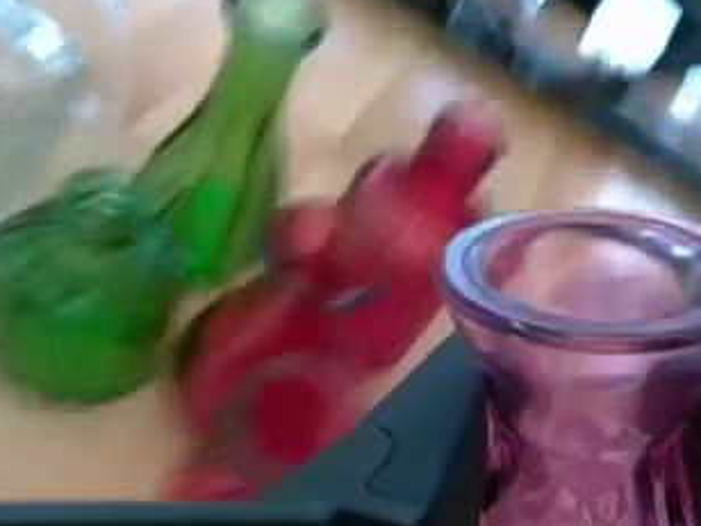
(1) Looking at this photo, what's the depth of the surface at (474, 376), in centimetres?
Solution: Approx. 8.6 centimetres
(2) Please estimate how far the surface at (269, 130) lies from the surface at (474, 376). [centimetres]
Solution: Approx. 22.2 centimetres
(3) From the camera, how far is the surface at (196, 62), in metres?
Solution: Approx. 0.494 metres
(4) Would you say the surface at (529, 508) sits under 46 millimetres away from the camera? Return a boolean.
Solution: False
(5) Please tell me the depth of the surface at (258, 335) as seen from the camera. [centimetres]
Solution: Approx. 27.4 centimetres
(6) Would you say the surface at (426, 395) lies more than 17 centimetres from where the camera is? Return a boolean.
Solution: False
